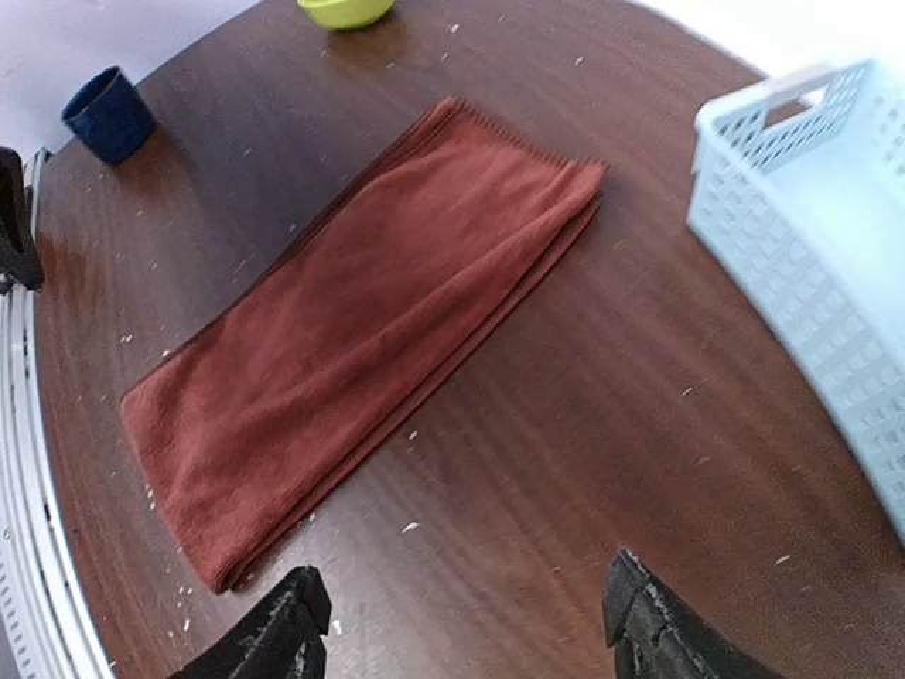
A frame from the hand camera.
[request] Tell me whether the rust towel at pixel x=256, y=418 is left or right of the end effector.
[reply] Left
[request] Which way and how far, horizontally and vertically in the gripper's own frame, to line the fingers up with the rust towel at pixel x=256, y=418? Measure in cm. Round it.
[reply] Left: 12 centimetres and down: 6 centimetres
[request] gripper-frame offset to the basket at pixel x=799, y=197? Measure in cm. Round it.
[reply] Right: 24 centimetres, up: 7 centimetres and forward: 23 centimetres
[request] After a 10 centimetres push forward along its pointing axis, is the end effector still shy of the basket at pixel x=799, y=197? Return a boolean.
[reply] True
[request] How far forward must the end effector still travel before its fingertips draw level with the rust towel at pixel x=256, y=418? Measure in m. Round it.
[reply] Around 0.15 metres
